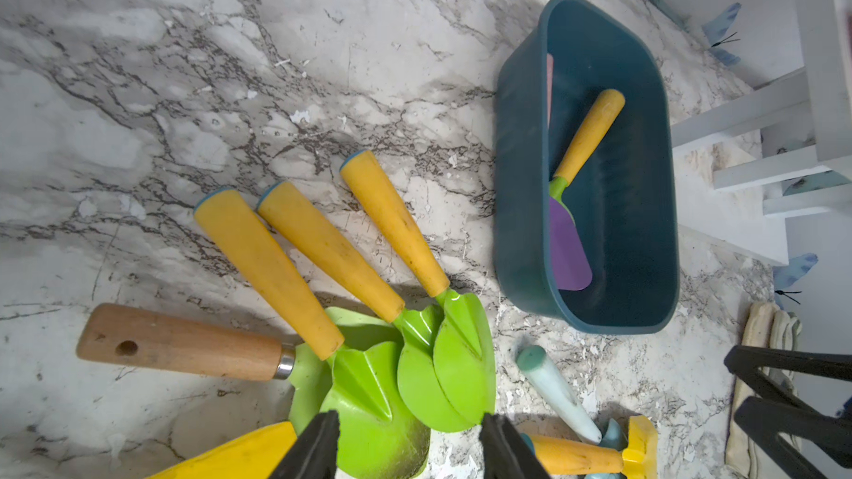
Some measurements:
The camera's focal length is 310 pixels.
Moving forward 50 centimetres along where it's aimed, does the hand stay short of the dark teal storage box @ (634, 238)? nope
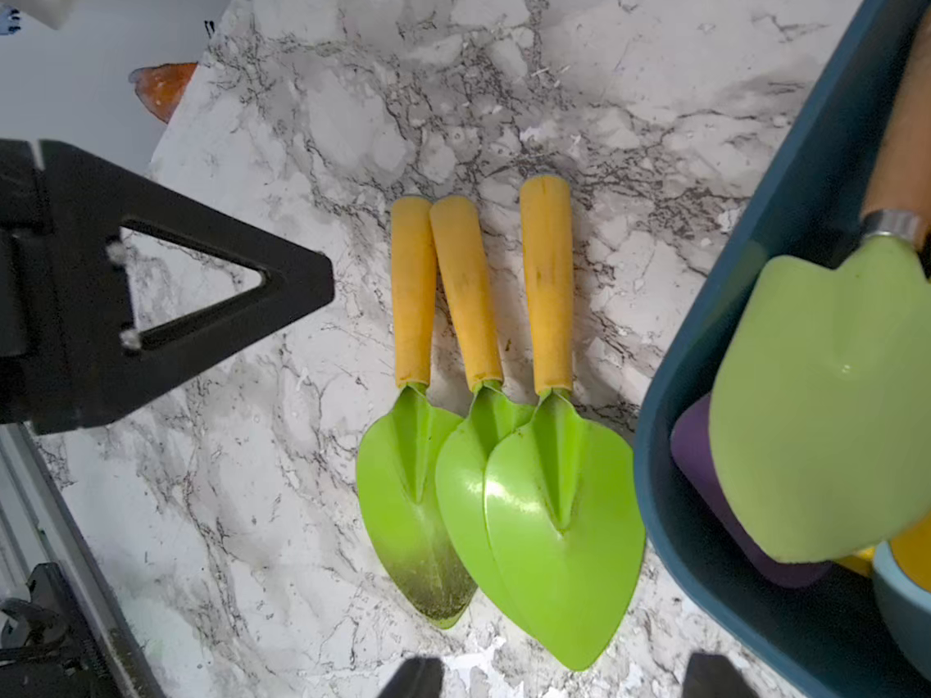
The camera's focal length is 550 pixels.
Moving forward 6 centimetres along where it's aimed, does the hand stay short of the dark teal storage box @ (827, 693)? nope
